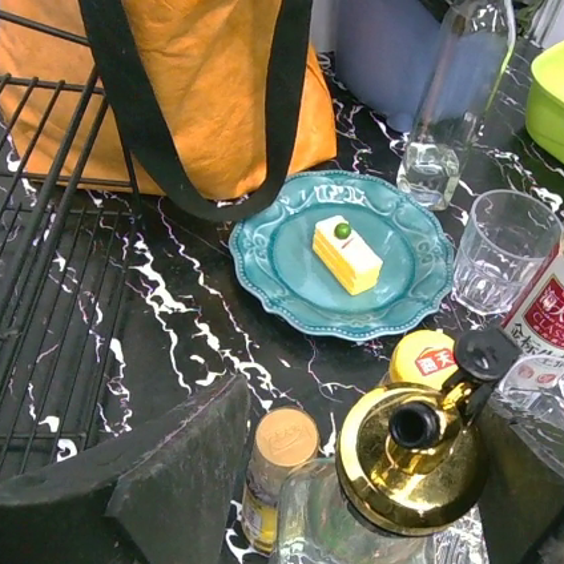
(1) A case fits the cake near <341, 249> snugly. Would there be room to spare if the plate near <280, 269> were put in it instead?
Solution: No.
(2) Which would leave more of the scene visible when the robot holds it up to its camera, the cake near <341, 249> or the plate near <280, 269>?
Solution: The cake.
